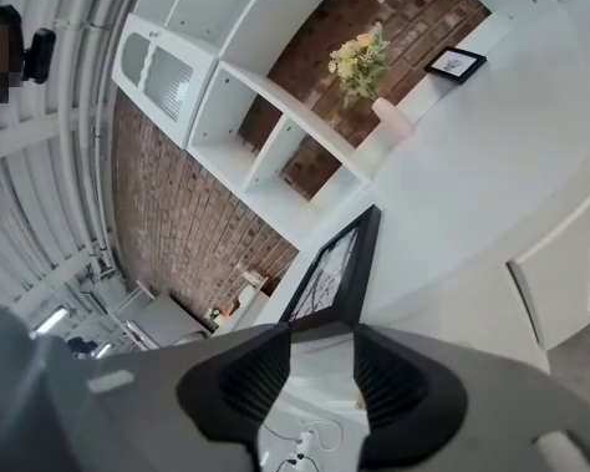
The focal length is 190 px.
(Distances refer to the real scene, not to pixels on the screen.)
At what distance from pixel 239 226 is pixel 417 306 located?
40.99 inches

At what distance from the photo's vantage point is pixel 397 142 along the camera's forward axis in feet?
1.53

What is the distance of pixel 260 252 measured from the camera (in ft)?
3.58

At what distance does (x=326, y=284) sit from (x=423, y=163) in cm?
19.4

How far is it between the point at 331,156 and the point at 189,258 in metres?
1.34

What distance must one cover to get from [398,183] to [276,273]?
98.2 centimetres

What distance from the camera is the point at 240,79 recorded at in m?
0.38

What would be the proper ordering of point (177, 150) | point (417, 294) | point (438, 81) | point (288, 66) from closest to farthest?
1. point (417, 294)
2. point (438, 81)
3. point (288, 66)
4. point (177, 150)

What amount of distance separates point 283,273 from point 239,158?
27.37 inches

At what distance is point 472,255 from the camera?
7.1cm

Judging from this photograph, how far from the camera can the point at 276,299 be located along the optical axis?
0.36 meters

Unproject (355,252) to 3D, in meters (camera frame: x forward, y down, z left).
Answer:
(0.156, 0.014, -0.052)

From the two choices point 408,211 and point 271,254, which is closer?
point 408,211

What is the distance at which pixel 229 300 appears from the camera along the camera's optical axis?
60.28 inches

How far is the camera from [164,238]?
4.797ft

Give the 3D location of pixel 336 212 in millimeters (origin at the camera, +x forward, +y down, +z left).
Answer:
(464, -60, -105)

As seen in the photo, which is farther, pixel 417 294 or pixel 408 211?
pixel 408 211

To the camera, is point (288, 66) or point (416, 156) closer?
point (416, 156)

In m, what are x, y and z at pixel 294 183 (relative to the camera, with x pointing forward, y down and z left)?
(0.791, -0.224, 0.005)

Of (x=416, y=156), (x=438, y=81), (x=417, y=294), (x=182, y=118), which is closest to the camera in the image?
(x=417, y=294)

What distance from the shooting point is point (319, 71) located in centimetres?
53.6

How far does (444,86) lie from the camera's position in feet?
1.13

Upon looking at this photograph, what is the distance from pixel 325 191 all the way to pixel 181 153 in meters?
0.87
